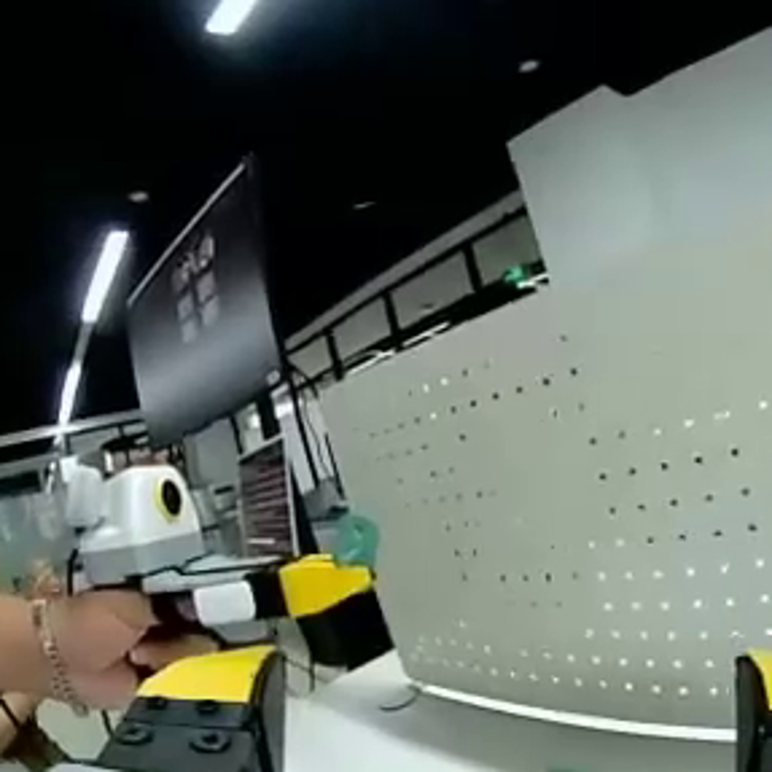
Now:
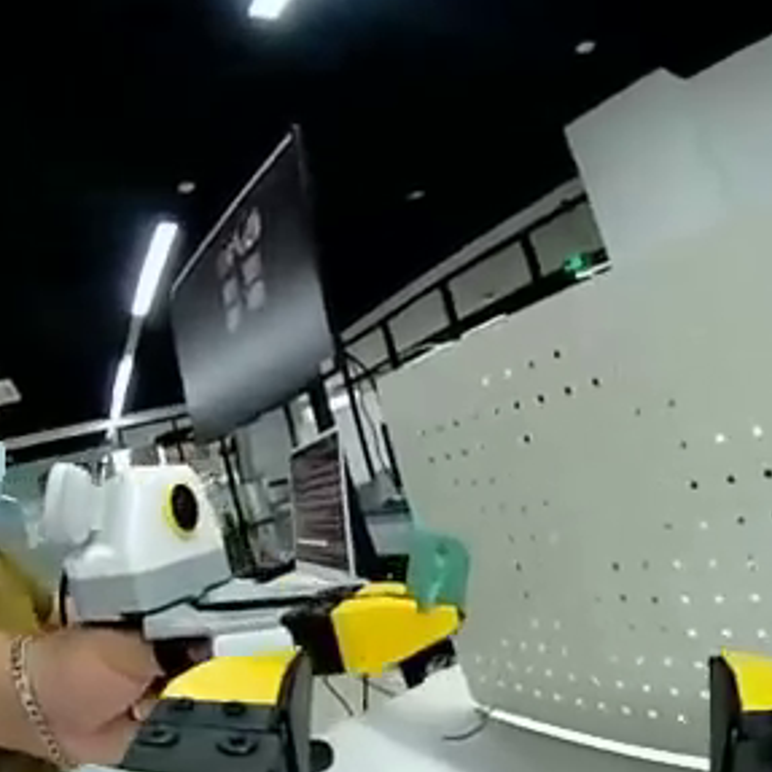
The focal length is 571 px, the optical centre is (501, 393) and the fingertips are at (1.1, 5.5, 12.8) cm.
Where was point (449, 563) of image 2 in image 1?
[364, 536]
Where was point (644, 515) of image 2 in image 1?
[573, 502]
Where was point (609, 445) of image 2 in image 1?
[545, 441]
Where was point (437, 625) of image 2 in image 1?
[352, 580]
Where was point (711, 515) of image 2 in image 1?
[635, 501]
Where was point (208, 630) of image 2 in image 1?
[191, 586]
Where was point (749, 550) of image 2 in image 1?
[667, 531]
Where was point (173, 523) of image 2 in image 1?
[163, 509]
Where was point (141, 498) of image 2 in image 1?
[139, 490]
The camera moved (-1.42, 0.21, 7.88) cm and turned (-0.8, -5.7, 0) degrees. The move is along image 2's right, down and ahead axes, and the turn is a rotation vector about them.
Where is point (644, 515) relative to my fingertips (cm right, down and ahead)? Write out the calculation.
In image 1: (573, 502)
Lens distortion: too large to triangulate
Estimated depth ≈ 36.2 cm
Right of the camera ≈ 9.4 cm
Down from the camera ≈ 8.0 cm
From the fingertips = (right, down, depth) − fingertips = (9.4, 8.0, 36.2) − (1.1, 5.5, 12.8) = (8.3, 2.5, 23.4) cm
Would closing now pinch that exact spot? no
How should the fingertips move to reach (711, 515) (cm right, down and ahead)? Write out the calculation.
In image 1: (635, 501)
Lens distortion: too large to triangulate
Estimated depth ≈ 32.5 cm
Right of the camera ≈ 12.8 cm
Down from the camera ≈ 7.4 cm
From the fingertips = (right, down, depth) − fingertips = (12.8, 7.4, 32.5) − (1.1, 5.5, 12.8) = (11.7, 1.9, 19.7) cm
Would closing now pinch that exact spot? no
